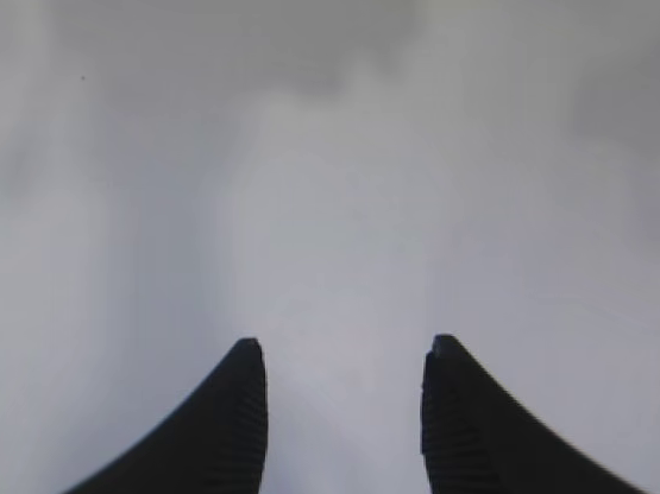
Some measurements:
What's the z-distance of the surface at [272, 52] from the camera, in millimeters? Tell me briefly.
Relative to the camera, the surface at [272, 52] sits at a depth of 275 mm.

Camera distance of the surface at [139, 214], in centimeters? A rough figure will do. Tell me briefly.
In this image, the depth of the surface at [139, 214] is roughly 28 cm.

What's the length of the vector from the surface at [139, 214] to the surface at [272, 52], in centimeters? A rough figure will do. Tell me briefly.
The distance from the surface at [139, 214] to the surface at [272, 52] is 10 cm.

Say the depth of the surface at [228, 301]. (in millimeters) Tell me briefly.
The surface at [228, 301] appears at a camera distance of 294 mm.

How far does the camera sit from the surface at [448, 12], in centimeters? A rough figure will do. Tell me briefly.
Seen from the camera, the surface at [448, 12] lies at a depth of 28 cm.

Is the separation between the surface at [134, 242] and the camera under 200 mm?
nope

